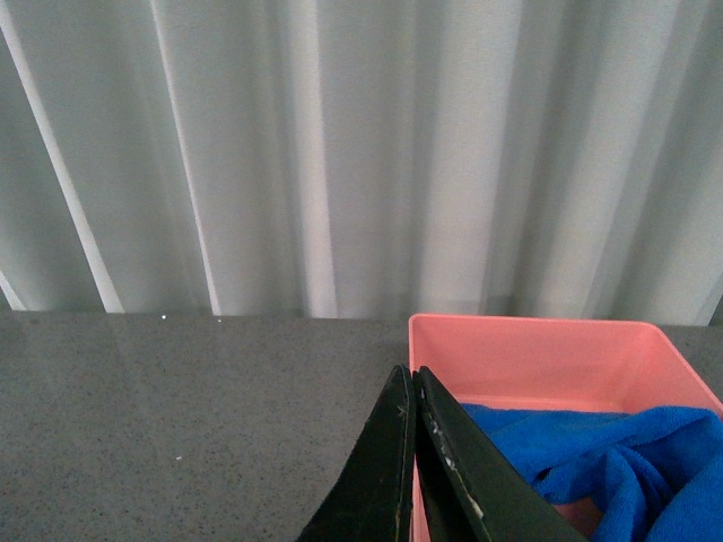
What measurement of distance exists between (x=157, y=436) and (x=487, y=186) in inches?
17.52

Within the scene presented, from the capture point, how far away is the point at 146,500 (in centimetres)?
39.1

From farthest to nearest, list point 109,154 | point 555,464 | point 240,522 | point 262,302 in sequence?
point 262,302, point 109,154, point 240,522, point 555,464

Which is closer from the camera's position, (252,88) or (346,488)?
(346,488)

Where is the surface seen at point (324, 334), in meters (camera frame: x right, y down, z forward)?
(-0.049, 0.078, 0.601)

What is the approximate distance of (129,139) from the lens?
54.5 cm

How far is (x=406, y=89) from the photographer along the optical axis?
49.8cm

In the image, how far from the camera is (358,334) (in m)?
0.602

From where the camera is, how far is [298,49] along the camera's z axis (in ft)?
1.541

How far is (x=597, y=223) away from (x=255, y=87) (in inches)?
16.74

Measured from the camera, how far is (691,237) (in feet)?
1.798

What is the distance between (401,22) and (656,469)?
1.540 ft

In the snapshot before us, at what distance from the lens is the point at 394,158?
538 millimetres

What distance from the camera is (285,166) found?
1.830ft

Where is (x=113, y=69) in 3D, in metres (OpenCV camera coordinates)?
(-0.281, -0.235, 0.504)

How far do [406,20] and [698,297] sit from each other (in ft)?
1.650

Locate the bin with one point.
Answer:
(531, 346)

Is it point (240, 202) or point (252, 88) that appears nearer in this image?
point (252, 88)
